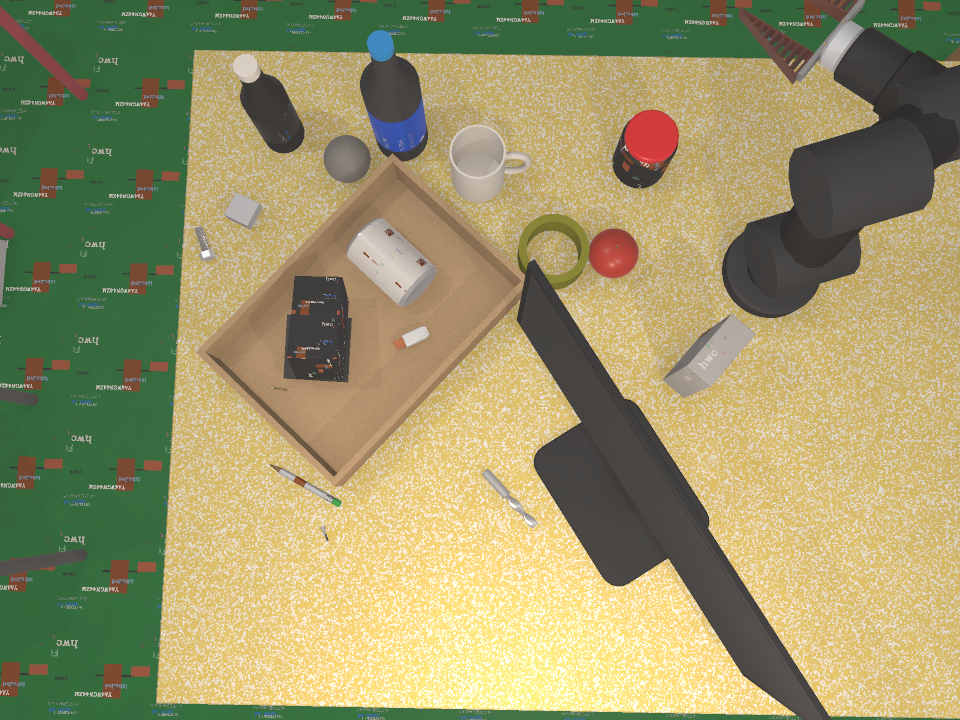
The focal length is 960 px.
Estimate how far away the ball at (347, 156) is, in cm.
130.7
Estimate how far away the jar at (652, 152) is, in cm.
125.7
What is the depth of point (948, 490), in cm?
133.5
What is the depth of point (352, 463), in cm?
126.9
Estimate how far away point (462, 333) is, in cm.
136.4
